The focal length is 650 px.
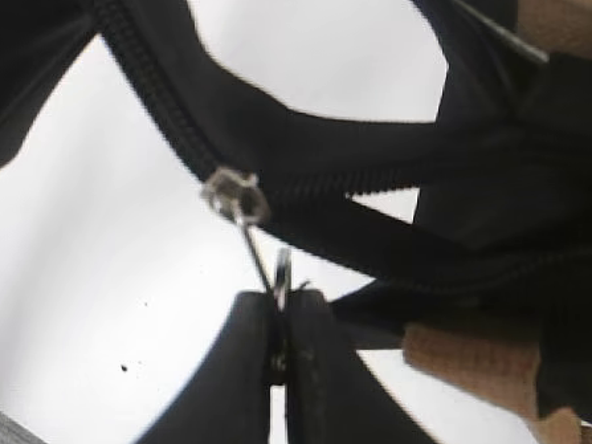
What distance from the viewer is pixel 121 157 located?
0.40 m

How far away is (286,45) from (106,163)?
0.14 m

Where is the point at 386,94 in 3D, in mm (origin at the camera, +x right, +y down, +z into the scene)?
(44, -62, 315)

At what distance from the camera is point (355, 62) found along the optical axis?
0.32m

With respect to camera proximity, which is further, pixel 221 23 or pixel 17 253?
pixel 17 253

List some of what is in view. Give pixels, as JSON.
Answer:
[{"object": "zipper", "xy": [239, 196]}]

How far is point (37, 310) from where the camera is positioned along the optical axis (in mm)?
423

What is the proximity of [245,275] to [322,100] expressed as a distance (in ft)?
0.33

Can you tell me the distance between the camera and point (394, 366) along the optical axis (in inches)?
12.51

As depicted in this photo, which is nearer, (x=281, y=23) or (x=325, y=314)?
(x=325, y=314)

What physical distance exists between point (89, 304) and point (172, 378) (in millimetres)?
76

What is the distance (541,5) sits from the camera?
5.14 inches

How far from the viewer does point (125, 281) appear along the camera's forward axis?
1.278 feet

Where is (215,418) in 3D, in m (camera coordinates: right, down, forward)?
(-0.010, 0.024, 0.079)

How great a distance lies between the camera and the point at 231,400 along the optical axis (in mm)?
82

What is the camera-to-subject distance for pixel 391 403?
0.270ft

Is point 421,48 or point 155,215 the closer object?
point 421,48

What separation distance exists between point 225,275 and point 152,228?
5.7cm
